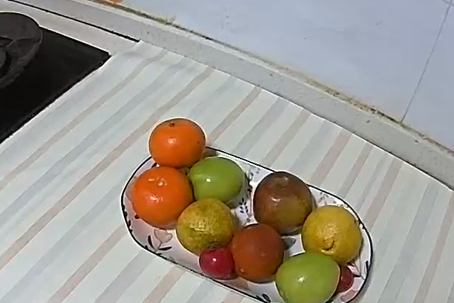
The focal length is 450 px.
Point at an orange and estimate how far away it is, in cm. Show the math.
Position in the image: (161, 192)
Endpoints: (140, 218), (179, 171)
Apparent size = sqrt((179 - 140)^2 + (218 - 171)^2) = 61 px
True size: about 6.3 cm
Depth = focal length * true size / apparent size = 450 * 6.3 / 61 = 46.5 cm
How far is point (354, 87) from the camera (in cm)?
54.3
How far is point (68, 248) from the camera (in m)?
0.480
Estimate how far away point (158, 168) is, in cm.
47.0
